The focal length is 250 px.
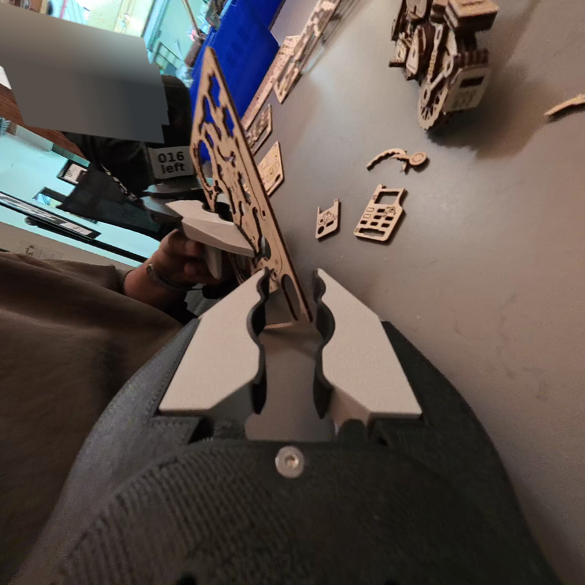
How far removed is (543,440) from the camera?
0.078 meters

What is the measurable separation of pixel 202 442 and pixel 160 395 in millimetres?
19

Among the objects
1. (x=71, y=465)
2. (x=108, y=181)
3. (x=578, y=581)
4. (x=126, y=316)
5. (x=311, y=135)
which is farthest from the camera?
(x=108, y=181)

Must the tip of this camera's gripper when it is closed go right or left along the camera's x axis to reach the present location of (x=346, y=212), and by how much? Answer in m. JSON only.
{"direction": "right", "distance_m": 0.041}

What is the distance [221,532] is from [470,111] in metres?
0.200

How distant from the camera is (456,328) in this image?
4.19 inches

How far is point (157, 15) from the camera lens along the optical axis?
159.08 inches

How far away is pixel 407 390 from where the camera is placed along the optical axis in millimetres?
68

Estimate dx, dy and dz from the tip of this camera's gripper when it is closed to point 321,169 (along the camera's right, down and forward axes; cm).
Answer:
(2.7, -10.1, 7.7)

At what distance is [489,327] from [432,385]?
50mm

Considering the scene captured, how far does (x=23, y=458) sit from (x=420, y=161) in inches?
12.42

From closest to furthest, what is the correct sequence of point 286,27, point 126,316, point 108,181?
point 126,316
point 286,27
point 108,181

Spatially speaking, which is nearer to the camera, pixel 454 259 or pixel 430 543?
pixel 430 543

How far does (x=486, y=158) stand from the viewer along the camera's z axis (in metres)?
0.120

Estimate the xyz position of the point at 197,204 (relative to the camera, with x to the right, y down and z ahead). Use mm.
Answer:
(-79, -73, 204)

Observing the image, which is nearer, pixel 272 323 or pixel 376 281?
pixel 376 281

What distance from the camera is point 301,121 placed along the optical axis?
0.979ft

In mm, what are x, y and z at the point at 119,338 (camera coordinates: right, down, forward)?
(-204, 55, 290)

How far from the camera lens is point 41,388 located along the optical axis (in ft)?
0.649

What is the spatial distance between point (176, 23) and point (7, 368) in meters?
6.107

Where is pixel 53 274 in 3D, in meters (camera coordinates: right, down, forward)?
(-0.284, -0.021, 0.292)

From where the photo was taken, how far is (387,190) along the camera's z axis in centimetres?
15.6

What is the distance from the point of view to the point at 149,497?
45 millimetres

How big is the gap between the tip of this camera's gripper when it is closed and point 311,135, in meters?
0.195

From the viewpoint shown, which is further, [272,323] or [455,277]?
[272,323]

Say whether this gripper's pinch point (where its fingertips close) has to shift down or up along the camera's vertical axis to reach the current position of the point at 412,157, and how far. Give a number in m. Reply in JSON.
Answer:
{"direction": "up", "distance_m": 0.067}

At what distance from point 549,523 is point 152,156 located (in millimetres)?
326
